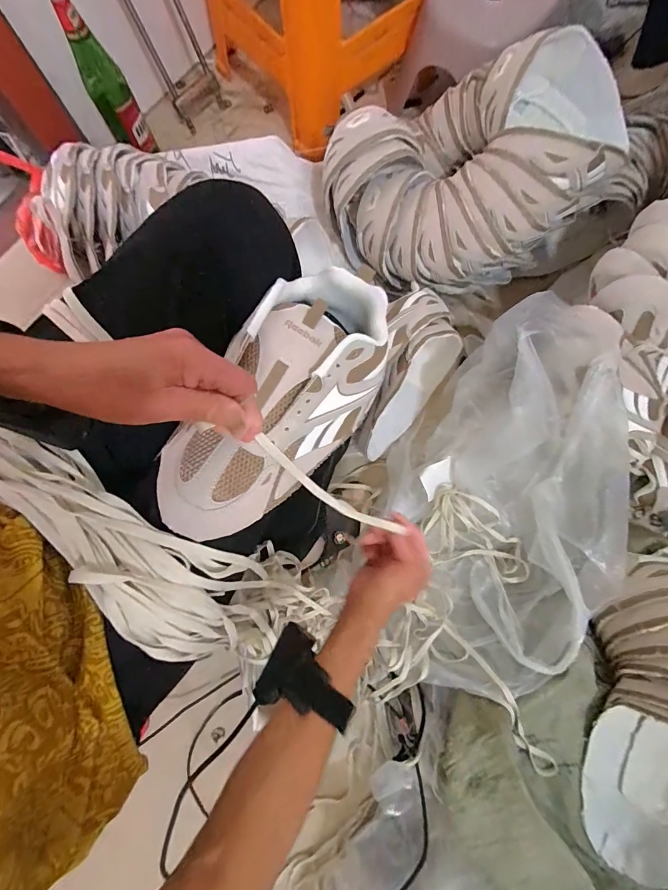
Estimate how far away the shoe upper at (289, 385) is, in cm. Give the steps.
Opposite edges: (361, 279), (195, 541)
Real size: about 26.4 cm
Size in pixels = sqrt((361 - 195)^2 + (541 - 279)^2) = 310 px
Focal length: about 370 px
Depth = focal length * real size / size in pixels = 370 * 26.4 / 310 = 31.5 cm
